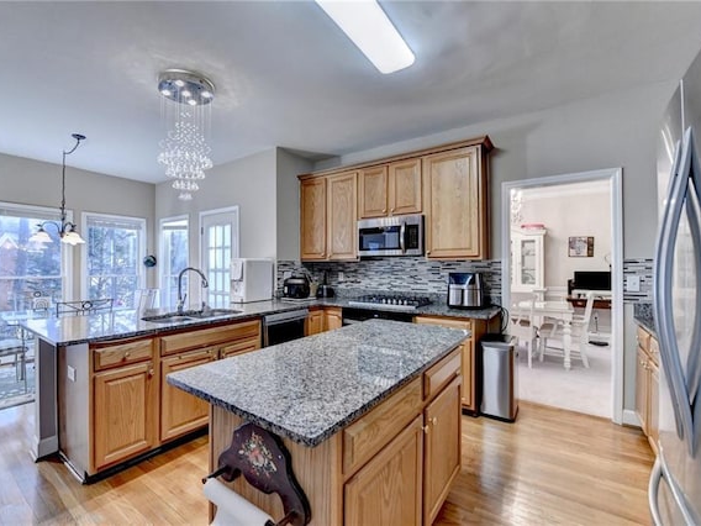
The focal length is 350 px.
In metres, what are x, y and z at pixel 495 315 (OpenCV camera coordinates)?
(1.30, 0.47, 3.15)

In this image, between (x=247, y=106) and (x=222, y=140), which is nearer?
(x=247, y=106)

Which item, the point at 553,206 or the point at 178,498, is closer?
the point at 178,498

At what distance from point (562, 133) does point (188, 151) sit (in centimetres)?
328

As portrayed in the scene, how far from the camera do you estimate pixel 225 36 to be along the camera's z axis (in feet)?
6.85

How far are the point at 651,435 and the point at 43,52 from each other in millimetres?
4661

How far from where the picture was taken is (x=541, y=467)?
224 cm

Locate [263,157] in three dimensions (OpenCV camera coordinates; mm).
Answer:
(-1081, -1303, 4258)

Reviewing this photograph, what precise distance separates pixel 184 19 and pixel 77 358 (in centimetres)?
211

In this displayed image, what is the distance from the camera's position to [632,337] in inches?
111

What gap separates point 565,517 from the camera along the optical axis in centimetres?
180

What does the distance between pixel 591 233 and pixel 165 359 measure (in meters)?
7.32

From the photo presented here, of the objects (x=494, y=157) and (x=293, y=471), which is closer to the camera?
(x=293, y=471)

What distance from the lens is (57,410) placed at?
2.30 m

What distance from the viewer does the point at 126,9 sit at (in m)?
1.84

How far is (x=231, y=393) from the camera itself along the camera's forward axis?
1.11m

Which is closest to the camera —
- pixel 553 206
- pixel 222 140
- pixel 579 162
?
pixel 579 162

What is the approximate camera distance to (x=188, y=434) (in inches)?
100

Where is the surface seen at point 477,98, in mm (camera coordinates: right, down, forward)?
(1057, -1381, 2929)

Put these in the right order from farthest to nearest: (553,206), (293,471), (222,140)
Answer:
(553,206)
(222,140)
(293,471)

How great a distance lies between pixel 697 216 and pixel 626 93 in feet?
8.63

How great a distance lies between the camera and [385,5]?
73.9 inches

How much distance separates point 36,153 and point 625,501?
643cm
